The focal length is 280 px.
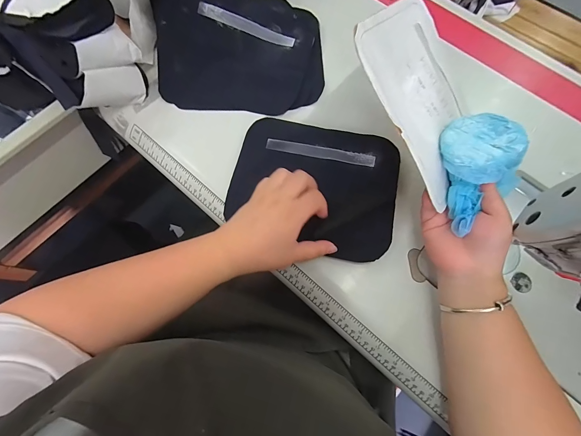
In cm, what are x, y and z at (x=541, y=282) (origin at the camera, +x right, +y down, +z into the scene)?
(32.5, 8.4, 36.8)

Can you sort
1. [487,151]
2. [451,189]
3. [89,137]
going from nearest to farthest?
1. [487,151]
2. [451,189]
3. [89,137]

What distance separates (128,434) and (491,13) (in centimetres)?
122.9

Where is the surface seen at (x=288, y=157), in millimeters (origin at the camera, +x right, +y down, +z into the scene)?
(-3, -83, 392)

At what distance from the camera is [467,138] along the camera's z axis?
0.287 metres

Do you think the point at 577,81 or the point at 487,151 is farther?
the point at 577,81

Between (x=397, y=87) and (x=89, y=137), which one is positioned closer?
(x=397, y=87)

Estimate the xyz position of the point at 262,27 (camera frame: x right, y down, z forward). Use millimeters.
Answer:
(-44, -297, 444)

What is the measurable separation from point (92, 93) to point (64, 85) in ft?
0.132

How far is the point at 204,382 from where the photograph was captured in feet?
0.664

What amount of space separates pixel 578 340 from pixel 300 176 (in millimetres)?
382

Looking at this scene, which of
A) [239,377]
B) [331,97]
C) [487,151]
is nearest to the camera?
[239,377]

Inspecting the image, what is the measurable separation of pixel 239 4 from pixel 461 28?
0.466 m

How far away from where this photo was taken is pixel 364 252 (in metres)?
0.354

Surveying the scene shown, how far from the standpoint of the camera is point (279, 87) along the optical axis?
431 mm

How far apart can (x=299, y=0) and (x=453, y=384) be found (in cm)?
59.5

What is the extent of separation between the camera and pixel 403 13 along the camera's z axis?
305 mm

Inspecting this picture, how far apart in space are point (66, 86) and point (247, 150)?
0.246 metres

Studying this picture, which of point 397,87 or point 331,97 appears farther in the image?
point 331,97

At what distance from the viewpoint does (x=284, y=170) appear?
1.069ft

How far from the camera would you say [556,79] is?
0.531 meters

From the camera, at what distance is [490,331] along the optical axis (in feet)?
0.906

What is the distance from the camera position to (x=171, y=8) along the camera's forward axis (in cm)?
41.0
